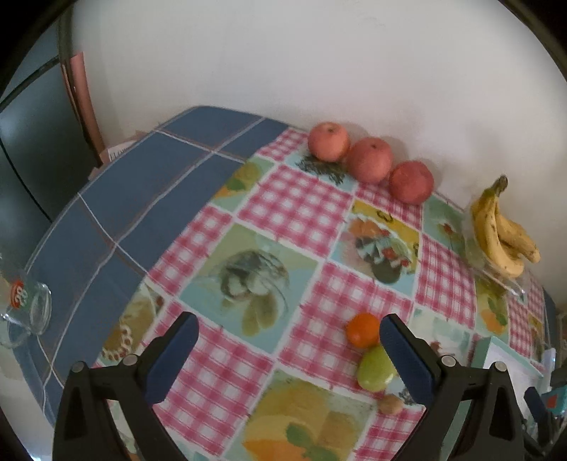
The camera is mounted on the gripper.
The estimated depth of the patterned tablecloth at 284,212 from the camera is 0.281 metres.
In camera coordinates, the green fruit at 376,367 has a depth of 0.167 metres.
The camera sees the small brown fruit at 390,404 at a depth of 0.157 metres.
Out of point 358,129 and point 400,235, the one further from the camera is point 358,129.
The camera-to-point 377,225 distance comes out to 0.288 metres.
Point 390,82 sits 0.260 metres from the camera.
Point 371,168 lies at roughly 0.304 metres from the camera.
